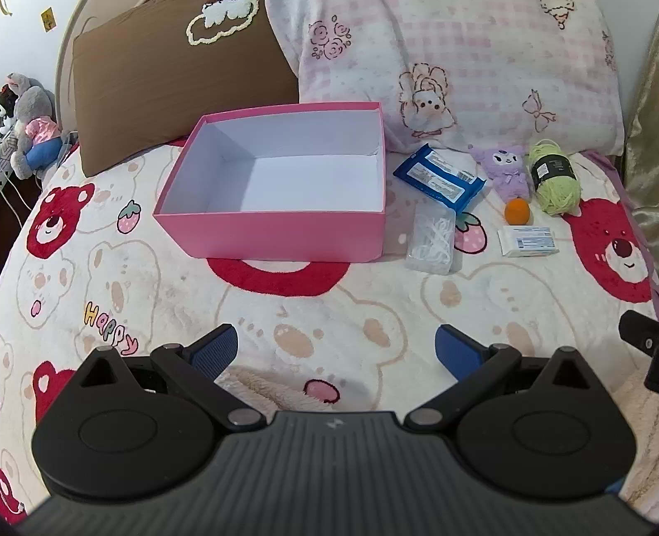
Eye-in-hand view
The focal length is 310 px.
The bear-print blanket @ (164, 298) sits 40.9 cm from the camera.
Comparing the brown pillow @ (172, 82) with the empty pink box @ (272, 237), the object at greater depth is the brown pillow.
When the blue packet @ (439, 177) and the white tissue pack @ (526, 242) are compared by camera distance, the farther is the blue packet.
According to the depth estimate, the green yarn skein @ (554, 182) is 36.3 cm from the camera.
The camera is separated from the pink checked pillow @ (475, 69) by 38.7 cm.
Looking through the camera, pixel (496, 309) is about 35.2 cm away.
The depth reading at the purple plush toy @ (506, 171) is 40.9 cm.
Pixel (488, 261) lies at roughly 38.5 cm from the camera.
